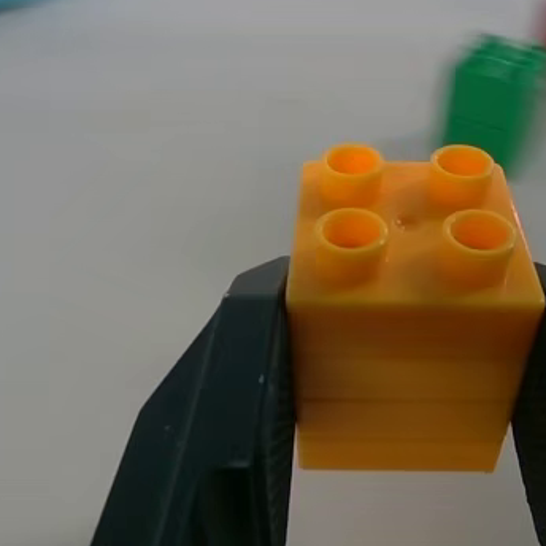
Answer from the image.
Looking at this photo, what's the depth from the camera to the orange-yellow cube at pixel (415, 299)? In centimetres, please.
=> 7.6
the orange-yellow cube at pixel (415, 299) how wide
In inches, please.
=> 1.2
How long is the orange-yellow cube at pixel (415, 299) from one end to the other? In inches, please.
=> 1.8
